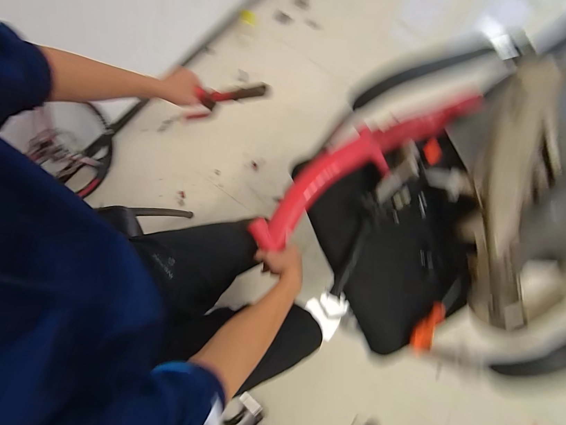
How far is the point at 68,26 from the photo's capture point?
0.74 metres

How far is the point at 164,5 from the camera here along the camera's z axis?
702mm

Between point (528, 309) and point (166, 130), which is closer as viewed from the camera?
point (528, 309)

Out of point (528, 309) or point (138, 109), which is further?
point (138, 109)

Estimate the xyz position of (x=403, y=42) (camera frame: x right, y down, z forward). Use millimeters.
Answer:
(555, -782, 1109)

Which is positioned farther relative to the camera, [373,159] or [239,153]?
[239,153]

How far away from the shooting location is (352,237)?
53.9cm

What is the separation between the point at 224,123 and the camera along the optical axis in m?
1.05

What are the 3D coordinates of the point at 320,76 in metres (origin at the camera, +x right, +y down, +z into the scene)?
(0.176, -0.631, 1.116)

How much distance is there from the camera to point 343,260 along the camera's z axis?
53.2 cm

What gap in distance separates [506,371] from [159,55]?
47.50 inches

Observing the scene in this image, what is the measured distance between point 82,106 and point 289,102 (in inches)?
29.73

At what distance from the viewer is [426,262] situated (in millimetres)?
536

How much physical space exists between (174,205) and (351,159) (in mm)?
743

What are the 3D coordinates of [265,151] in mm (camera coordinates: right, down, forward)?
(-76, -265, 1047)

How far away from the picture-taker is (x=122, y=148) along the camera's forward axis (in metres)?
0.98

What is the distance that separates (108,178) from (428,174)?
3.561 ft

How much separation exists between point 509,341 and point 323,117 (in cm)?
90.9

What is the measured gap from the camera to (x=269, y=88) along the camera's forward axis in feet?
1.66

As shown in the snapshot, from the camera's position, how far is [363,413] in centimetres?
89.4

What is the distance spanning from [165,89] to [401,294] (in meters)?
0.70
